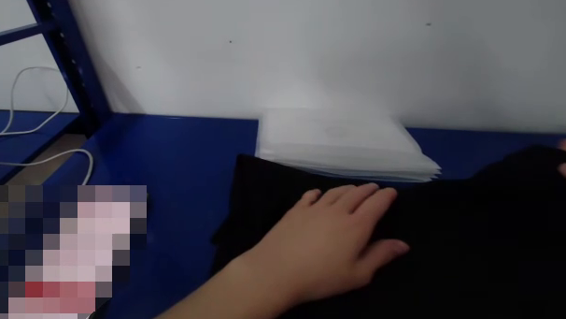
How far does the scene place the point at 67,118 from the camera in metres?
0.44

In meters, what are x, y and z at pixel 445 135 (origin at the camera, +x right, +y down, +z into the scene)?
(0.215, -0.051, 0.467)

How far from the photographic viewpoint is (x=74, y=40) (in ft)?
1.09

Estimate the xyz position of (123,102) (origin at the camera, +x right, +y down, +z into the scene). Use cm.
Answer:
(-28.0, -12.0, 46.4)

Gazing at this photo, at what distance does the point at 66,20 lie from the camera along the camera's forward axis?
0.991 feet

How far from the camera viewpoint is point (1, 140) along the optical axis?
0.41 meters

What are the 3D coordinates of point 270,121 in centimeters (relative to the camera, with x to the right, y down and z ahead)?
(-1.5, -7.3, 44.8)

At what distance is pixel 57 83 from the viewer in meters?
0.43

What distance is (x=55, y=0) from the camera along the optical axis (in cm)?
27.3

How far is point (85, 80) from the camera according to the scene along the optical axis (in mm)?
394

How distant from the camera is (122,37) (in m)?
0.35

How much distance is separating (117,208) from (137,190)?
3.4cm

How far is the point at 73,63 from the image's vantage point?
36.1 centimetres
